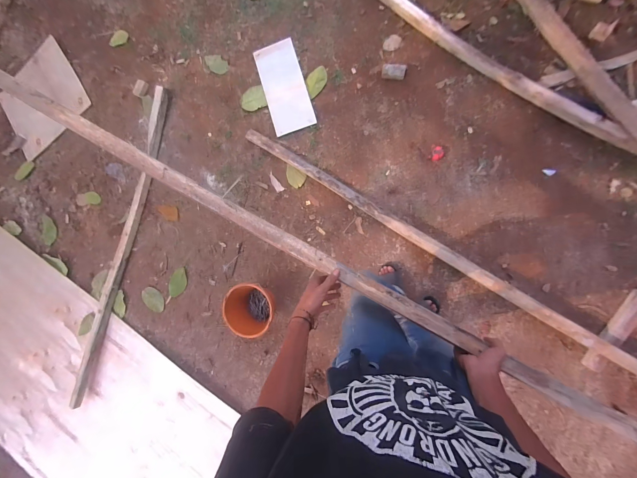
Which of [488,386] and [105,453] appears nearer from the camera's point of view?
[488,386]

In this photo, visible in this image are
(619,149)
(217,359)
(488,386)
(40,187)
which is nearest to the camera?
(488,386)

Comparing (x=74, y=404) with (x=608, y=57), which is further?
(x=74, y=404)

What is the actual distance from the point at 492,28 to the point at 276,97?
3.511 ft

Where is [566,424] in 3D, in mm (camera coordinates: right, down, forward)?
(1020, 766, 1139)

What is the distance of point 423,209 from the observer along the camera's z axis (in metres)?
1.317

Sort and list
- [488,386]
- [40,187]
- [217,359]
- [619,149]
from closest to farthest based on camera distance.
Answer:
[488,386]
[619,149]
[217,359]
[40,187]

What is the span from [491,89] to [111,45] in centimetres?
212.8

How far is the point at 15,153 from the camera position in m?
1.779

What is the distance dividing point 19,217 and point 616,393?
3.279 metres

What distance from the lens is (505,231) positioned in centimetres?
123.9

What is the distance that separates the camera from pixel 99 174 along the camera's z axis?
167.0 centimetres

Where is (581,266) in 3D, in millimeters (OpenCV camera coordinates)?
(1107, 115, 1163)

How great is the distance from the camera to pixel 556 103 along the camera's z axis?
1.189m

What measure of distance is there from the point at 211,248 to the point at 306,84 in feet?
3.319

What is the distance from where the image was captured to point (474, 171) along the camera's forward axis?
126.8cm

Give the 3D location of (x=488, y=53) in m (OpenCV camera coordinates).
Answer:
(0.786, -0.858, 1.277)

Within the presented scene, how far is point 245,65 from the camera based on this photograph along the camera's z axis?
151.0cm

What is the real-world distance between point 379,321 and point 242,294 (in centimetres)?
86.8

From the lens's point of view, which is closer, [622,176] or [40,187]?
[622,176]

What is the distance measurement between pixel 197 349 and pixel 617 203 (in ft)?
6.862

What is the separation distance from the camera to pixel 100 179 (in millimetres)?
1672

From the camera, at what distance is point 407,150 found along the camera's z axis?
133.0cm
